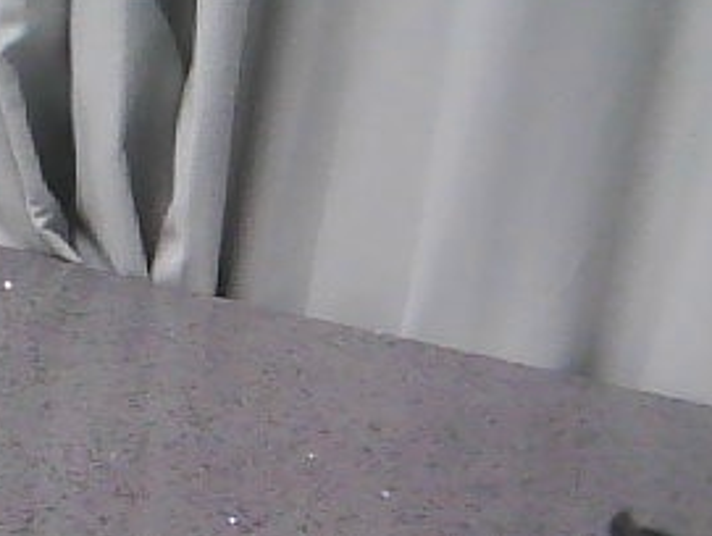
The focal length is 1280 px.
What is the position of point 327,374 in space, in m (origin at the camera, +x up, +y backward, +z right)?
(-0.057, -0.686, -0.016)

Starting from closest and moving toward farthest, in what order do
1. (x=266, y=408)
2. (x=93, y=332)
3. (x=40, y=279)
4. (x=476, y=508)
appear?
1. (x=476, y=508)
2. (x=266, y=408)
3. (x=93, y=332)
4. (x=40, y=279)

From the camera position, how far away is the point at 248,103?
72.6cm

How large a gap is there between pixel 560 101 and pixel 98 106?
0.25 meters

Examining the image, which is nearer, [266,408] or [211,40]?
[266,408]

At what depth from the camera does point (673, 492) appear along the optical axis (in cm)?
63.4

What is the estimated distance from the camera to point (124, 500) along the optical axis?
553 millimetres

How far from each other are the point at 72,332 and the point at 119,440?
0.11 meters

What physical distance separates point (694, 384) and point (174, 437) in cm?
30.1

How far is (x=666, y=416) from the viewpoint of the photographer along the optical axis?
704mm

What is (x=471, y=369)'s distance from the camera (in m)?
0.72

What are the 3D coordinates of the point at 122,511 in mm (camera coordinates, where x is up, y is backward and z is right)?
(-104, -547, -100)

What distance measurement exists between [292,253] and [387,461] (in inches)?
7.43

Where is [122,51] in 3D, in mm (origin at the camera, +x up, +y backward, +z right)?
(117, -689, -126)

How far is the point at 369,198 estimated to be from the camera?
2.430ft

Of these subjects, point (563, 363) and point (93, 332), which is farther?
point (563, 363)

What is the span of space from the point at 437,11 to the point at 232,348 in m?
0.21

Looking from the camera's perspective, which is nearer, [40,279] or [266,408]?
[266,408]

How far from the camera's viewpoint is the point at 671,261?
2.355 feet

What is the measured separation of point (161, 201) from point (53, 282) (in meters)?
0.08

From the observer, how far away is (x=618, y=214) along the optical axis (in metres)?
0.71

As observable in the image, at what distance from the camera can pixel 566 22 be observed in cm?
66.8

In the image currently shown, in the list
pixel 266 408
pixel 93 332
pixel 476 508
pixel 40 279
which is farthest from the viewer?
pixel 40 279
